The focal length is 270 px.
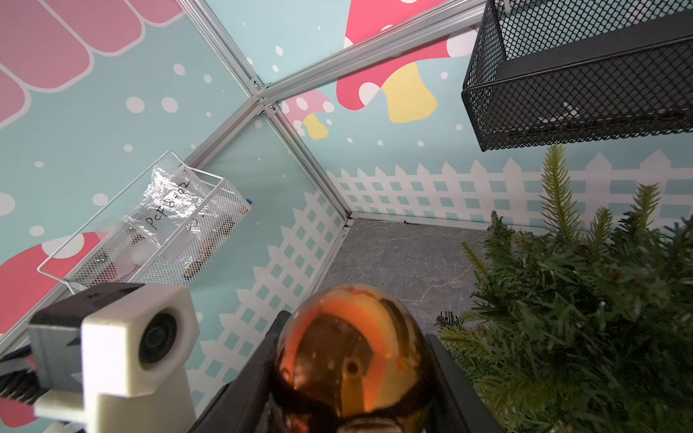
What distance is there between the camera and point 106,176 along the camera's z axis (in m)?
0.485

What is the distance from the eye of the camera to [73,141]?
0.453m

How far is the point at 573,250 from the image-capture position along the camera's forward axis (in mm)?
157

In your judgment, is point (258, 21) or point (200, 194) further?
point (258, 21)

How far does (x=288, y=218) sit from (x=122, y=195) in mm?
368

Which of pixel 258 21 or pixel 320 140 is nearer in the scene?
pixel 258 21

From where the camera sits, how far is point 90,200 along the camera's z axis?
473 mm

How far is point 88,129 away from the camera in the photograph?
0.464 m

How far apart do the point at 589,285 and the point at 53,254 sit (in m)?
0.637

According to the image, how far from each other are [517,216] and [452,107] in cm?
27.4

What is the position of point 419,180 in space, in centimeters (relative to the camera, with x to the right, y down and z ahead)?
(17.4, -8.2, 64.5)

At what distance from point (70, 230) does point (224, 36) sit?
1.483 ft

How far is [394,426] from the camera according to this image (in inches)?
2.66

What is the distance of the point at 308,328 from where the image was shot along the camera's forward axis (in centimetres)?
7.9

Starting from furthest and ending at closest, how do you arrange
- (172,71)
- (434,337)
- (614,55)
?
(172,71)
(614,55)
(434,337)

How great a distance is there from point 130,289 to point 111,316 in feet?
0.084

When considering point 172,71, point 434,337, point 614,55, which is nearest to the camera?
point 434,337

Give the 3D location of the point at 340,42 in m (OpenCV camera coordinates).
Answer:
(-0.010, -0.296, 0.481)

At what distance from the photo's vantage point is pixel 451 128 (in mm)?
499

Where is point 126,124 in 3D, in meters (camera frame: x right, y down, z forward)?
(-0.398, -0.158, 0.499)

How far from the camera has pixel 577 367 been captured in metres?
0.133

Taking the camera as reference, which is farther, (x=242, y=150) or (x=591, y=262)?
(x=242, y=150)

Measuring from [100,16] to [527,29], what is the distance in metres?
0.668
